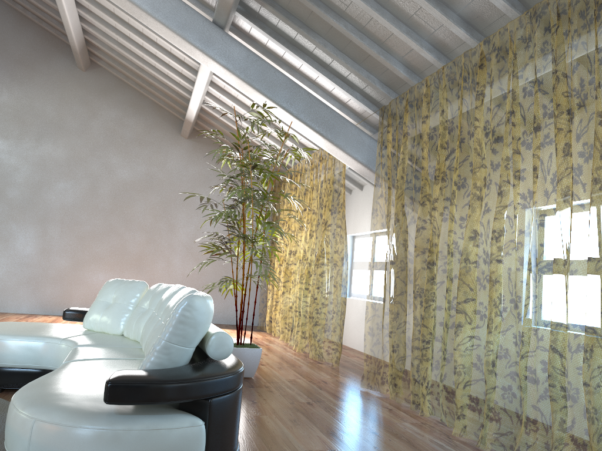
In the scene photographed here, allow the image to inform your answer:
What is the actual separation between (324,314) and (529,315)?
30.3ft

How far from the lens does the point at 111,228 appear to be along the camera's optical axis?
8751 millimetres

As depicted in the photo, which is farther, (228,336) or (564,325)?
(564,325)

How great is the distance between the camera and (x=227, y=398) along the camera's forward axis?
2.03 meters

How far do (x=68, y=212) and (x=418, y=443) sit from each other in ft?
23.9

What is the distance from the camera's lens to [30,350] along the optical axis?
11.3ft

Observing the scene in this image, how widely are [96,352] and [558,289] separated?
1049 centimetres

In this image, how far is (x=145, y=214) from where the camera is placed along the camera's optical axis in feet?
29.3

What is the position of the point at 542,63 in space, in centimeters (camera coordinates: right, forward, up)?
(365, 788, 245)

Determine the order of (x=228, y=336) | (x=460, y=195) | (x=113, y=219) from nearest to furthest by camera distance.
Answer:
(x=228, y=336) < (x=113, y=219) < (x=460, y=195)

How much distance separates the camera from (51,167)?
8.55 metres

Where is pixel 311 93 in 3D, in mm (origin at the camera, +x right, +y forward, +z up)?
(101, 5142, 1302)

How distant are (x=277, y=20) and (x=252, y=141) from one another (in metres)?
3.54

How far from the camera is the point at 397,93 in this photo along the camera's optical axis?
191 inches

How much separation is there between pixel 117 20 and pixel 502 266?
671 centimetres

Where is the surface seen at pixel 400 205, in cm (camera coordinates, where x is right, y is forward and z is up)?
(295, 1550, 59)

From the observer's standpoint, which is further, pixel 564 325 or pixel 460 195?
pixel 564 325

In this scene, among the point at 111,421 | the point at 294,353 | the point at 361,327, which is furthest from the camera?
the point at 361,327

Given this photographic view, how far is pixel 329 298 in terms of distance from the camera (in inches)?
553

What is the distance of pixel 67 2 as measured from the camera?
21.6 ft

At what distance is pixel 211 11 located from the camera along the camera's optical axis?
530cm

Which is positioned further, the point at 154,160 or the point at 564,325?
the point at 564,325

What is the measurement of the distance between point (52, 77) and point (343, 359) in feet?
21.8
